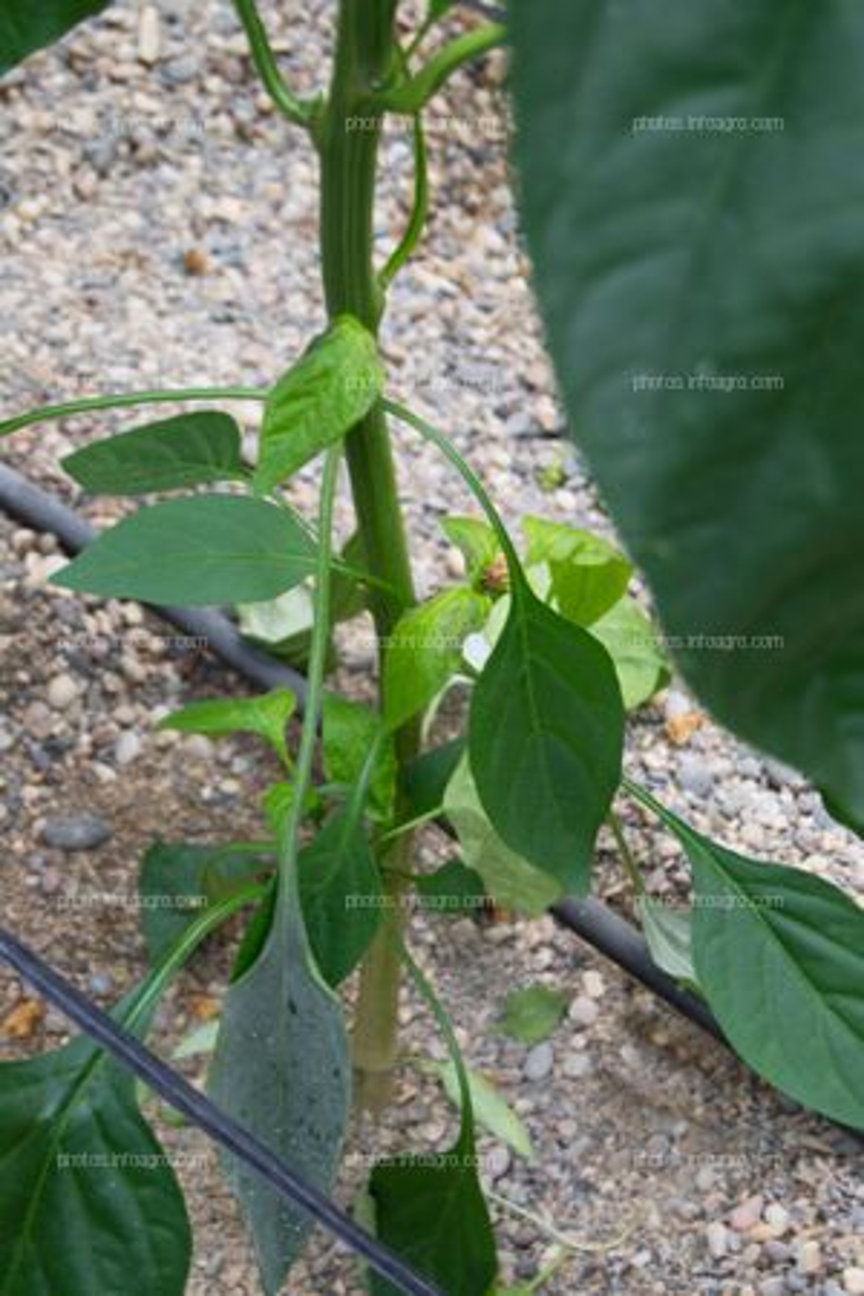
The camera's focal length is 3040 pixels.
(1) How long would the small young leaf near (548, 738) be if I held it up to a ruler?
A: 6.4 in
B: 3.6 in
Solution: B
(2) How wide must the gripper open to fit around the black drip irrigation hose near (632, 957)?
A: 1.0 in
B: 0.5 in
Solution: B
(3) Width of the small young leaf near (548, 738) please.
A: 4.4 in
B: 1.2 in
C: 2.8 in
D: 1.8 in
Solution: D
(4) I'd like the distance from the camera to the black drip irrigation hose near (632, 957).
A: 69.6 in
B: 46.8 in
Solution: B
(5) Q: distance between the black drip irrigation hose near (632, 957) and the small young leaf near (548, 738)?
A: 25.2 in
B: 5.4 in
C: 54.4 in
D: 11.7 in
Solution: D
